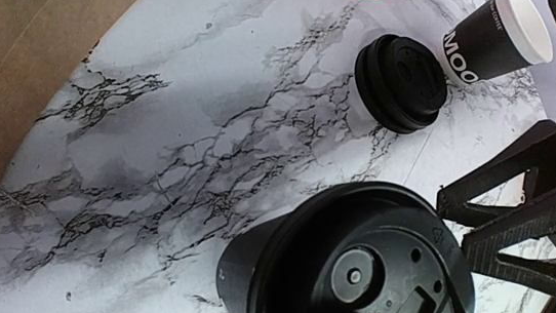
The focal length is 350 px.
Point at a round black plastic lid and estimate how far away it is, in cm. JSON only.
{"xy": [400, 79], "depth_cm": 26.3}
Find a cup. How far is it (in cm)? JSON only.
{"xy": [503, 38], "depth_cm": 27.4}
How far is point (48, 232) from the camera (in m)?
0.157
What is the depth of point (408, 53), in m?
0.281
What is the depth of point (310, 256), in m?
0.095
